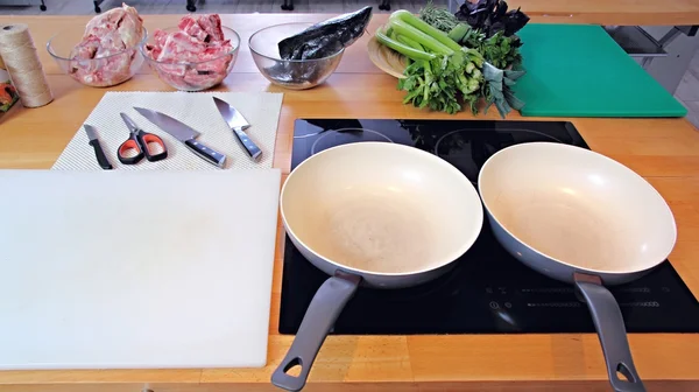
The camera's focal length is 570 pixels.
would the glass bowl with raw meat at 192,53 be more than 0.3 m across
no
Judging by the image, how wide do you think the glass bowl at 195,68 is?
About 0.19 m across.
